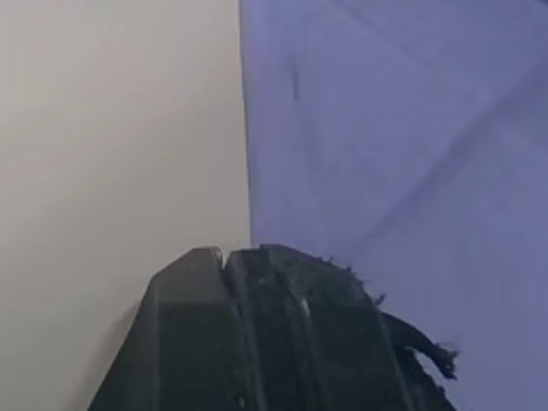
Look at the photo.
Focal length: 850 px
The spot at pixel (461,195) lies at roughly 10.9cm from the camera.
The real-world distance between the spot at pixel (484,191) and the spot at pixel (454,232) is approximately 0.8cm.
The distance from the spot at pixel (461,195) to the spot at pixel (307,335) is 4.6cm.
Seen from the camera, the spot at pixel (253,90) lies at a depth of 11.5cm.
